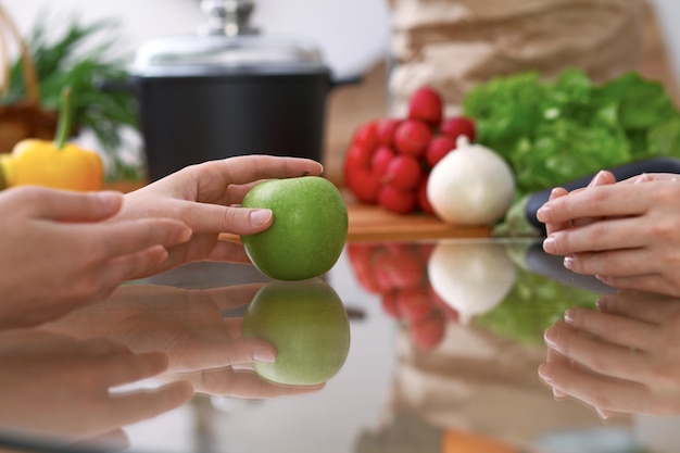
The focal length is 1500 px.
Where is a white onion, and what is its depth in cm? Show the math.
Pixel: (470, 186)
Edge pixels: (427, 193), (514, 177)
Span in pixels = √((514 − 427)² + (193 − 177)²) = 88 px
Physical span ≈ 9.1 cm
Distance = focal length × physical span ÷ span in pixels = 1500 × 9.1 ÷ 88 = 155.1 cm
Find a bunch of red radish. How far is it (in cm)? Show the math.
Pixel: (402, 153)
Edge pixels: (357, 199), (442, 114)
Span in pixels = √((442 − 357)² + (199 − 114)²) = 120 px
Physical span ≈ 13.8 cm
Distance = focal length × physical span ÷ span in pixels = 1500 × 13.8 ÷ 120 = 172.5 cm
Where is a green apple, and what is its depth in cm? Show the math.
Pixel: (298, 227)
Edge pixels: (278, 278), (317, 176)
Span in pixels = √((317 − 278)² + (278 − 176)²) = 109 px
Physical span ≈ 8.4 cm
Distance = focal length × physical span ÷ span in pixels = 1500 × 8.4 ÷ 109 = 115.6 cm
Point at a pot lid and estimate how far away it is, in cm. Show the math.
Pixel: (226, 57)
Edge pixels: (135, 57), (319, 54)
Span in pixels = √((319 − 135)² + (57 − 54)²) = 184 px
Physical span ≈ 21.4 cm
Distance = focal length × physical span ÷ span in pixels = 1500 × 21.4 ÷ 184 = 174.5 cm
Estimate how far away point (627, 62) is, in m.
1.928
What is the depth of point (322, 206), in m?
1.156
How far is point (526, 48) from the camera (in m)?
1.902
